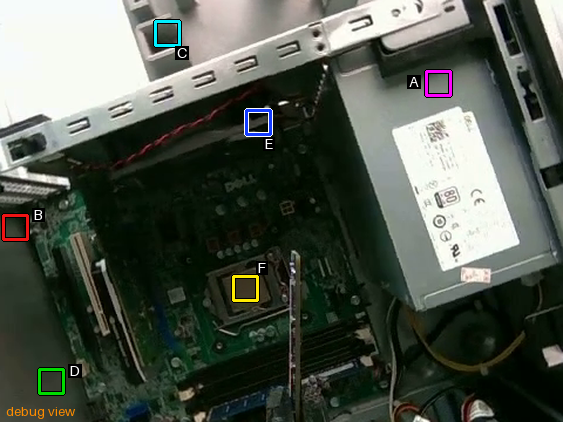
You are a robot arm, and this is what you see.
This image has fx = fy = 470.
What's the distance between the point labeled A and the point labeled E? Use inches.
3.7
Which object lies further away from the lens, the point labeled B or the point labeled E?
point labeled B
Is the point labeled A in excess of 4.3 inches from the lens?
yes
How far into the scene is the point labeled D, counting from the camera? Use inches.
13.4
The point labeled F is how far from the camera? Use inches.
14.8
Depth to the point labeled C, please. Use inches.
14.7
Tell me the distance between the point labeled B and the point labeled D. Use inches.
5.0
